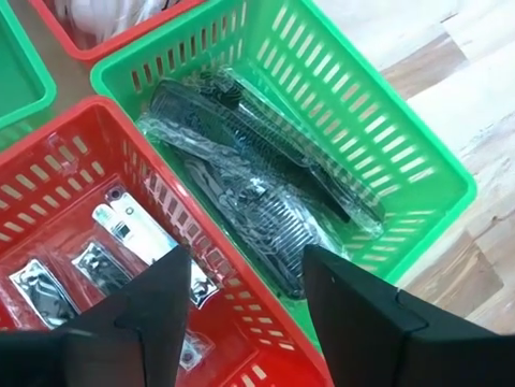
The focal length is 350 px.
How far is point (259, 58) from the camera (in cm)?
21.5
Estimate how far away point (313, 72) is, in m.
0.191
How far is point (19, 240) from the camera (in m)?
0.177
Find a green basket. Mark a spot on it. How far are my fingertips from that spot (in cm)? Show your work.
Where the fingertips would meet: pixel (253, 257), depth ≈ 11.0 cm
Green basket: pixel (279, 42), depth ≈ 19.6 cm
Ahead = object depth - fingertip depth = 19.6 - 11.0 = 8.6 cm
Right of the fingertips ≈ 2.3 cm
Down from the fingertips ≈ -10.6 cm
Distance = √(ahead² + right² + down²) = √(8.6² + 2.3² + (-10.6)²) = 13.8 cm
